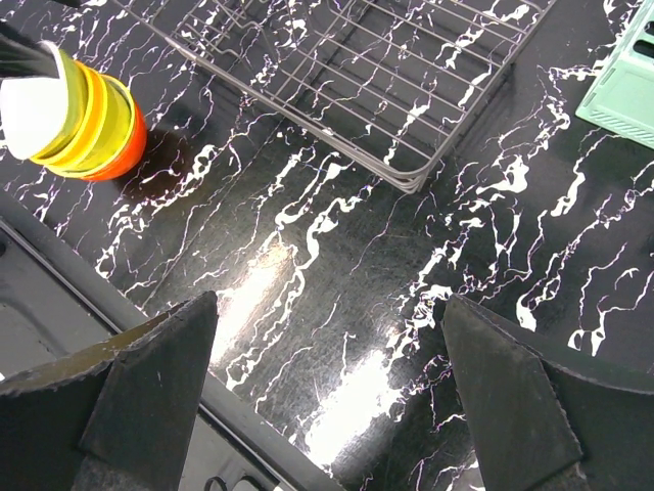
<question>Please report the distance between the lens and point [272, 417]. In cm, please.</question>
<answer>40.2 centimeters.</answer>
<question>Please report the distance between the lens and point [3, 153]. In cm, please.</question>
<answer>53.7 centimeters.</answer>
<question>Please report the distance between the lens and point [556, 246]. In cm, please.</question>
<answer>38.3 centimeters.</answer>
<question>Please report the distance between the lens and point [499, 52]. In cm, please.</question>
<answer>43.2 centimeters.</answer>
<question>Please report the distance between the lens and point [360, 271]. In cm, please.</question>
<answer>41.4 centimeters.</answer>
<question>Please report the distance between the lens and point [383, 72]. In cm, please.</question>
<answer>45.3 centimeters.</answer>
